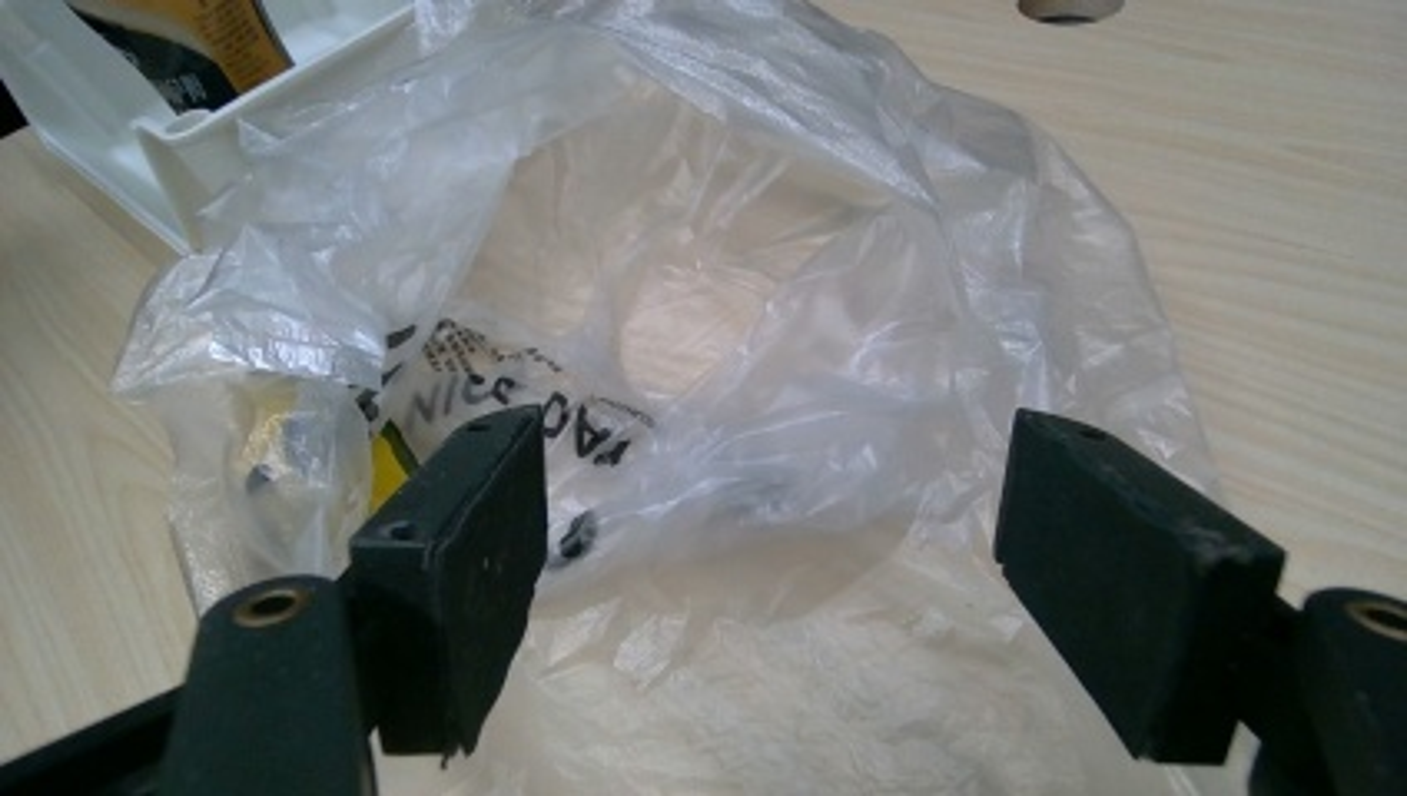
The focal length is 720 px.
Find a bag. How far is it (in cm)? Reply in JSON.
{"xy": [748, 250], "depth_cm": 27.9}
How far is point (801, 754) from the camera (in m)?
0.166
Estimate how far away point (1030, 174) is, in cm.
21.7
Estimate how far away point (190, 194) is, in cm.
27.2
